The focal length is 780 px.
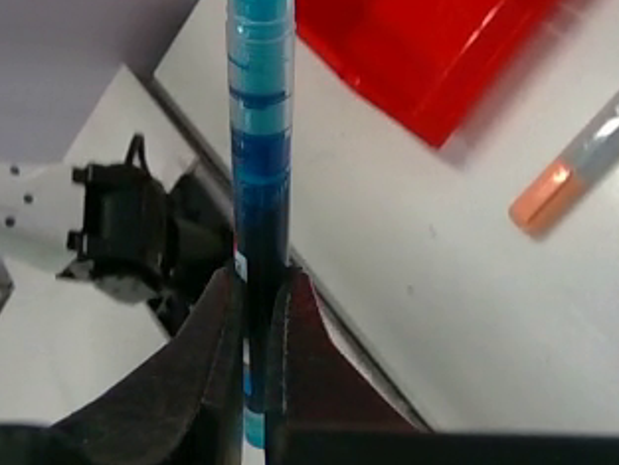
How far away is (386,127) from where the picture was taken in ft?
1.831

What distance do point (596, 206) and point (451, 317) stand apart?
10.9 cm

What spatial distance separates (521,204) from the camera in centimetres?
45.5

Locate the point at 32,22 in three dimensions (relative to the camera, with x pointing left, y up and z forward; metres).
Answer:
(0.269, 0.204, 0.736)

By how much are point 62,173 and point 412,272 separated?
0.244 m

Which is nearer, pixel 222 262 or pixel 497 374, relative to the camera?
pixel 497 374

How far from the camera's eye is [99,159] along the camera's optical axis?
79.4cm

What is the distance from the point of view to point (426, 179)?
52.3 centimetres

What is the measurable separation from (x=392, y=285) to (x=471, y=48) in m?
0.162

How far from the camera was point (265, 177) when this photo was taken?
0.402 feet

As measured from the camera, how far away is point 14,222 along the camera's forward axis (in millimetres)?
498

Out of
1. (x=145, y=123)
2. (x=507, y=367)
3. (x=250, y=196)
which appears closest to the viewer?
(x=250, y=196)

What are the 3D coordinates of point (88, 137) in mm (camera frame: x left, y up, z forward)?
(236, 102, 819)

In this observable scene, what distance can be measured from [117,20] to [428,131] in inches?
16.68

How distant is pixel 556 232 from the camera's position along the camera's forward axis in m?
0.453

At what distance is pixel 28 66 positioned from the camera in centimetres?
76.1

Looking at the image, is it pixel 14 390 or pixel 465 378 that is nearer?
pixel 465 378

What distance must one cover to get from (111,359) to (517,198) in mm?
405

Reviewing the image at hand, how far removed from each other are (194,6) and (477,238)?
1.521 feet

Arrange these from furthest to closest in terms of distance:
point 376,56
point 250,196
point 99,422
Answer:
point 376,56
point 250,196
point 99,422

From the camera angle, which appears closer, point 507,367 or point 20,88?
point 507,367

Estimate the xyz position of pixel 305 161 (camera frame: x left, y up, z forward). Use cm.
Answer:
(0.3, 5.6, 60.6)

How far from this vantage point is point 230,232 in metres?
0.629
